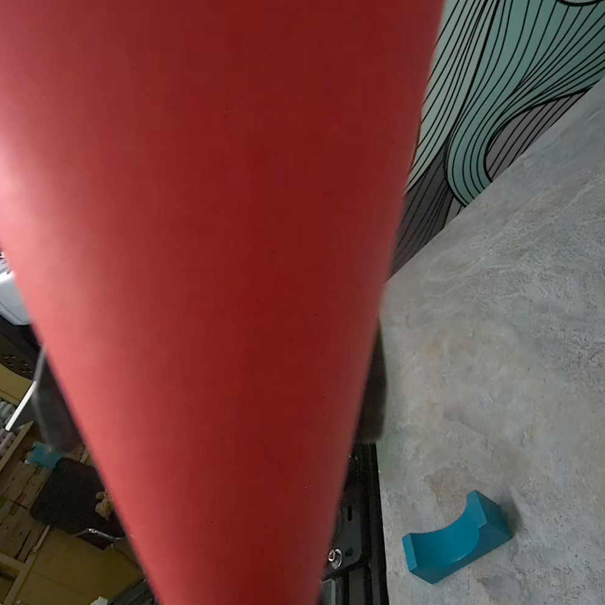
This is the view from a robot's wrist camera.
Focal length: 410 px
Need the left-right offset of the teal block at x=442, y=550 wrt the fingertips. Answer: 14.2 centimetres right.
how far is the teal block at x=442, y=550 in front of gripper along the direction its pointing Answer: 13.5 centimetres.
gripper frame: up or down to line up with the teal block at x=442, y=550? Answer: Down.
